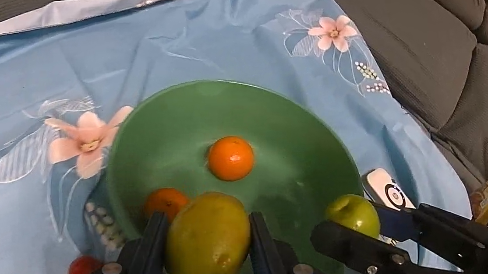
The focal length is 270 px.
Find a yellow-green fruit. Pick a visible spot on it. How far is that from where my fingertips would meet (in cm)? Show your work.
Where the fingertips would meet: at (210, 221), depth ≈ 13.1 cm
Yellow-green fruit: at (209, 233), depth ≈ 9.3 cm
Forward = object depth - fingertip depth = 9.3 - 13.1 = -3.8 cm
Right of the fingertips ≈ -0.1 cm
Down from the fingertips ≈ -0.5 cm
Distance = sqrt(forward^2 + right^2 + down^2) = sqrt((-3.8)^2 + (-0.1)^2 + (-0.5)^2) = 3.8 cm
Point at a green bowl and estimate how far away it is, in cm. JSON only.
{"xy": [303, 166], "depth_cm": 27.2}
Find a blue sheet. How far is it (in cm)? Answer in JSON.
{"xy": [204, 18], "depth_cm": 49.9}
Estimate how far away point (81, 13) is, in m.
0.400
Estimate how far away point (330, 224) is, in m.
0.122
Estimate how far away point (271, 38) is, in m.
0.532
